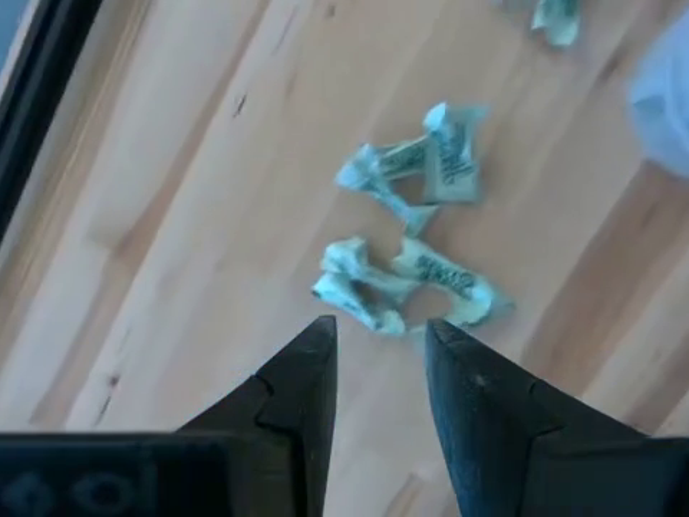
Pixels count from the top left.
- Estimate the camera's range to pixel (570, 285). Tell me briefly.
- Roughly 25.7 centimeters from the viewpoint.
- Please compute the straight-line distance between pixel (250, 211) and pixel (249, 42). Answer in a sentence.
- The distance is about 9.8 centimeters.
- Estimate the true distance between pixel (507, 82) and pixel (457, 309). Tell me briefly.
- Roughly 12.7 centimeters in a straight line.
- depth of pixel (457, 309)
Tell me briefly.
- Maybe 25.9 centimeters.
- What distance is pixel (249, 42) from the camera at? Tell me briefly.
- Looks like 27.1 centimeters.
- What's the range from the camera to pixel (309, 61)? Answer in a sentence.
- I'd say 26.7 centimeters.
